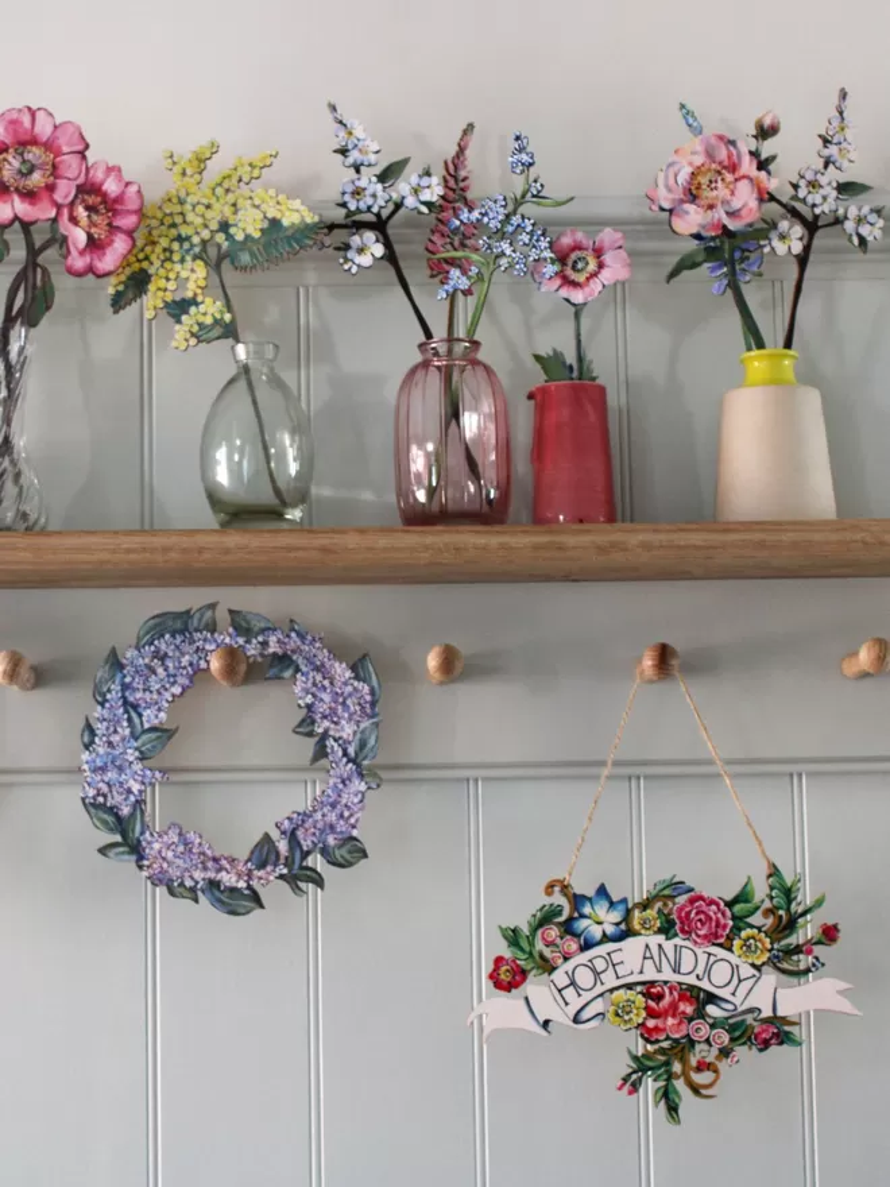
Grasp planning: width of the pink glass vase at (452, 439)? Use cm.

7.3 cm

Does the white ceramic vase at (773, 445) fit in 20 cm of space side to side?

Yes

Looking at the picture, what's the actual width of the lilac wreath at (146, 737)? Use cm.

19.8 cm

